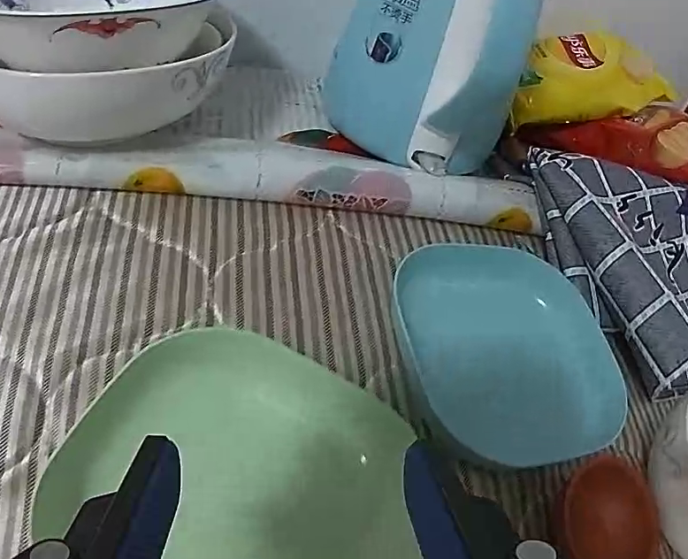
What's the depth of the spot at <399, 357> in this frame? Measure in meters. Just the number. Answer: 0.294
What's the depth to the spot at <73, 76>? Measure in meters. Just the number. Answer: 0.246
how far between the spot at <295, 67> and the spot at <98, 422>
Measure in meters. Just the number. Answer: 0.387
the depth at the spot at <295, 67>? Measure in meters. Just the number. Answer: 0.481
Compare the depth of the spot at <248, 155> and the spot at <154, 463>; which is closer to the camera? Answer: spot at <154, 463>
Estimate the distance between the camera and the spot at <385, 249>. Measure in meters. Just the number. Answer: 0.348
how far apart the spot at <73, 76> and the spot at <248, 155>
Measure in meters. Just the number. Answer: 0.120
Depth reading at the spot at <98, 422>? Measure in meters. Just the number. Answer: 0.194
